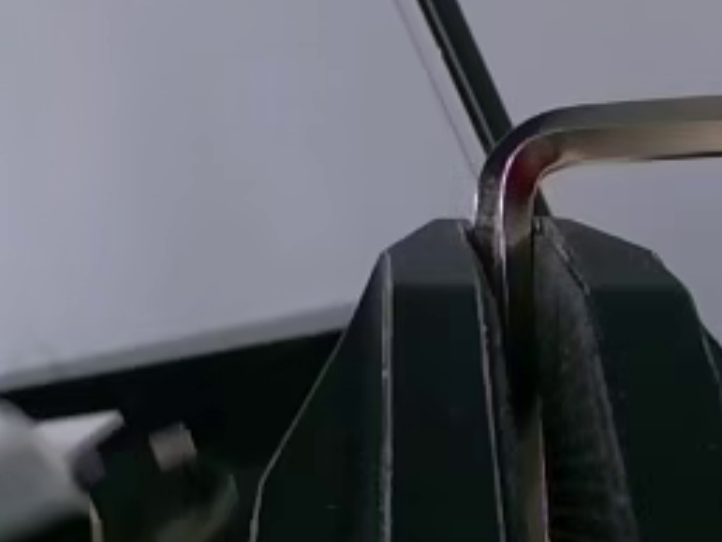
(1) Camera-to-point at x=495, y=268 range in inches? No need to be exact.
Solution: 4
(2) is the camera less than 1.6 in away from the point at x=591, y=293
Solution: no
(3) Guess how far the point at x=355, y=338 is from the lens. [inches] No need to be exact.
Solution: 3
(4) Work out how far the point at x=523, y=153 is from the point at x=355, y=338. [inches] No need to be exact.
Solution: 1
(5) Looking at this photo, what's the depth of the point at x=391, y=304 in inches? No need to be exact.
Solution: 3
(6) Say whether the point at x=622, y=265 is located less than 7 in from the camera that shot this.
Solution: yes
